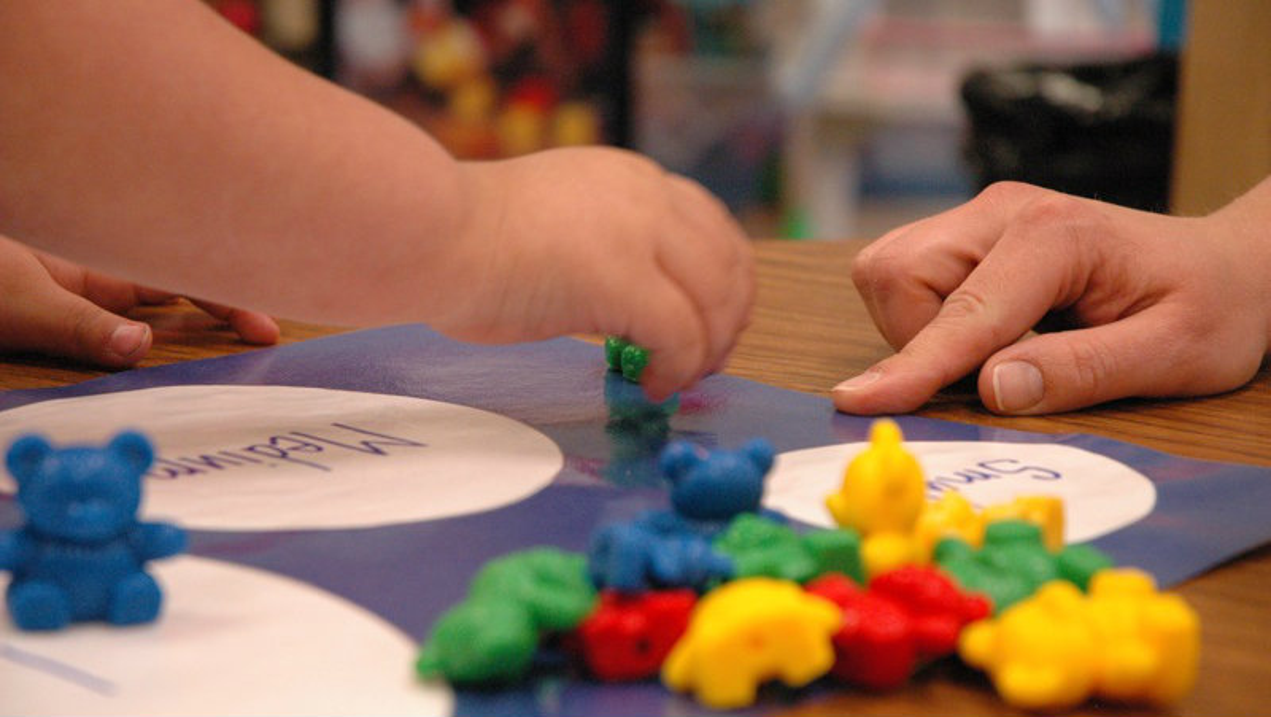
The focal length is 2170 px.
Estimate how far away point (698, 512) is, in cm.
71.0
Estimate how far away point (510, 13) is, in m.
3.13
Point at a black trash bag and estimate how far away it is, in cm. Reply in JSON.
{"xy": [1077, 127], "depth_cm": 253.6}
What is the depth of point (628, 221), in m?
0.86
